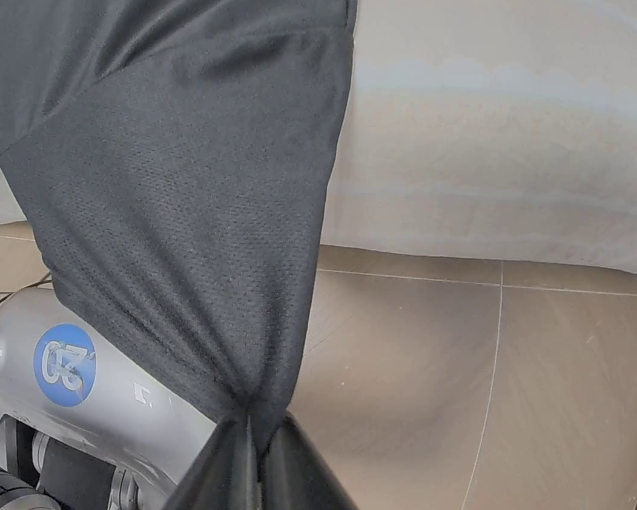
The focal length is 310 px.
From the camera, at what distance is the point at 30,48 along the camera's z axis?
0.384ft

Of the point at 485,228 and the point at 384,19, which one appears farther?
the point at 485,228

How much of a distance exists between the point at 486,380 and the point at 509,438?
0.132 meters

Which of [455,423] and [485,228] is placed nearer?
[485,228]

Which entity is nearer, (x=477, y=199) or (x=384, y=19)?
(x=384, y=19)

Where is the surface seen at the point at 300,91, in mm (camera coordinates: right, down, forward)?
(-6, -74, 133)

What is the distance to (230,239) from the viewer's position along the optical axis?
11.7 cm

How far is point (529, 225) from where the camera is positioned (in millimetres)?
219

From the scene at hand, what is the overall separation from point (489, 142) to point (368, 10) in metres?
0.091

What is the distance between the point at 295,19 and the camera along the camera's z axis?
0.128 metres

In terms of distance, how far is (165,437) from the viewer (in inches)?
10.43

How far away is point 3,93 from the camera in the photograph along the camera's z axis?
0.120 meters

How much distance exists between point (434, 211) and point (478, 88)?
0.092 meters

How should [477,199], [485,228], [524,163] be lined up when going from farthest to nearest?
1. [485,228]
2. [477,199]
3. [524,163]

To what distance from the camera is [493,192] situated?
0.617 ft

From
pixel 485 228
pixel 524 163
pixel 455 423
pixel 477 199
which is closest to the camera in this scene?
pixel 524 163

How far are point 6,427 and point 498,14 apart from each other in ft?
2.186

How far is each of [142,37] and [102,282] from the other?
4.77 inches

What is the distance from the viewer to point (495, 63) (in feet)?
0.449

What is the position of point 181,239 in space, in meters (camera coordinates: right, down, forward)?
(-0.054, -0.006, 0.117)

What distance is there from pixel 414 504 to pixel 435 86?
2.155ft

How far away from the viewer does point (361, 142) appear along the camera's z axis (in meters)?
0.162

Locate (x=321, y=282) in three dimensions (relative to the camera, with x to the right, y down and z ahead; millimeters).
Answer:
(6, 48, 554)
